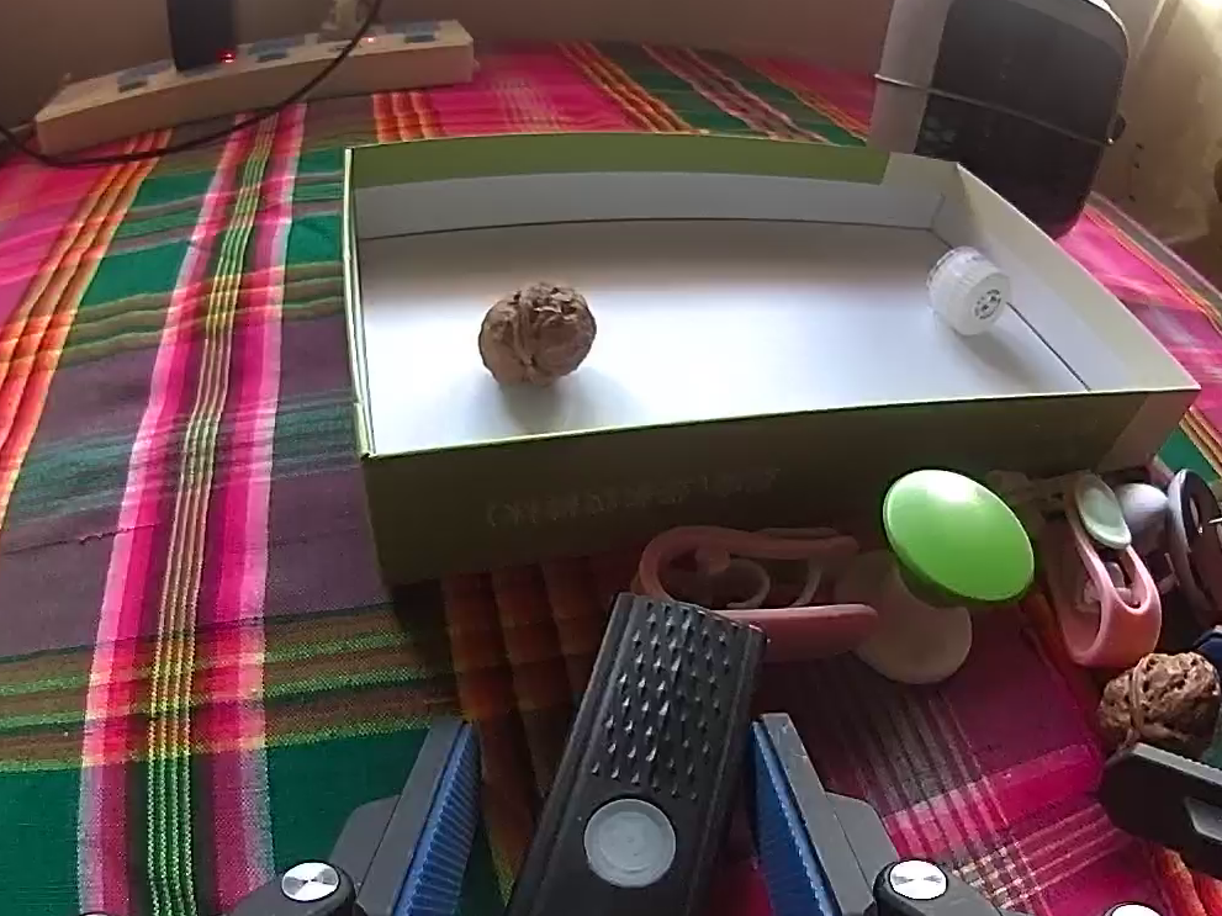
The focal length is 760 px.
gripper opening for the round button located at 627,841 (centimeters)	1.3
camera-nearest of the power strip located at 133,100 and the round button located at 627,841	round button
